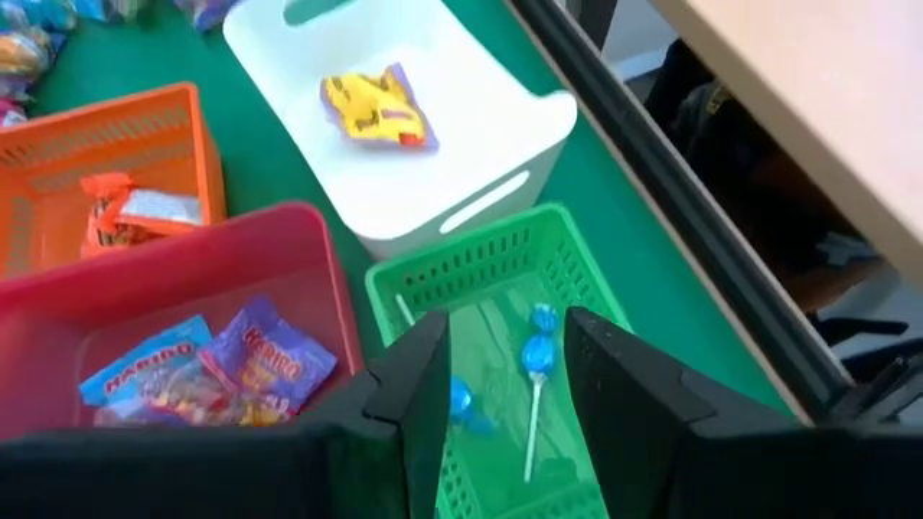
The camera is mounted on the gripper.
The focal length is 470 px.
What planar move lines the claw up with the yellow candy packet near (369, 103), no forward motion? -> Left 71 millimetres / up 43 millimetres
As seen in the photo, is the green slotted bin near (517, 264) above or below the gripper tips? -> Above
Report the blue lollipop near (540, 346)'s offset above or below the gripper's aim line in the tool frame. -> Down 82 millimetres
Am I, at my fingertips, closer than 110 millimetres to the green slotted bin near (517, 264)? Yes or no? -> No
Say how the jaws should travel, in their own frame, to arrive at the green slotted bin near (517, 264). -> Right 23 millimetres / down 47 millimetres / forward 167 millimetres
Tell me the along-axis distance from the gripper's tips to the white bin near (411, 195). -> Approx. 218 millimetres
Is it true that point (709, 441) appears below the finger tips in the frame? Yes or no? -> Yes
